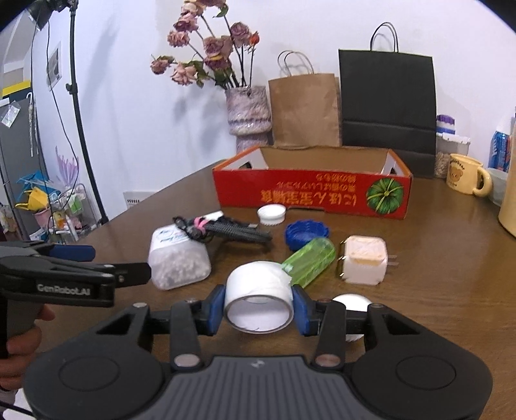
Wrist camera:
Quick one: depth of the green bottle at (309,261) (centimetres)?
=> ~21.8 cm
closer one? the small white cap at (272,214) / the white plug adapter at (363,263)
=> the white plug adapter
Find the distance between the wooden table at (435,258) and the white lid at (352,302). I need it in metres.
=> ~0.151 m
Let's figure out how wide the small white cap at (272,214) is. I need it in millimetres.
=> ~41 mm
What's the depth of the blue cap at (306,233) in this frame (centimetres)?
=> ~28.5 cm
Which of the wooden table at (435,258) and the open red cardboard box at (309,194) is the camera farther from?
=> the open red cardboard box
